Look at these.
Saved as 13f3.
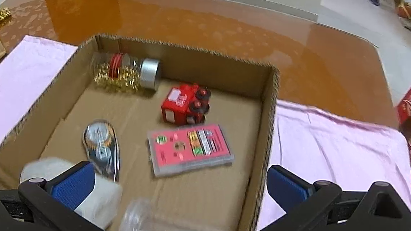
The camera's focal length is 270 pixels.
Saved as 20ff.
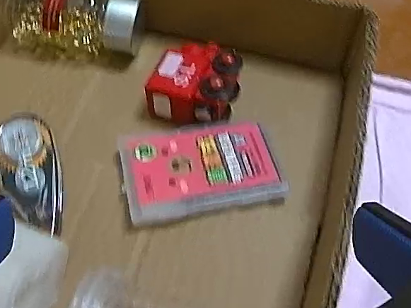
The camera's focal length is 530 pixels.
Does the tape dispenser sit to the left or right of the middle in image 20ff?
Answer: Left.
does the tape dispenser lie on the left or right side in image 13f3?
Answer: Left.
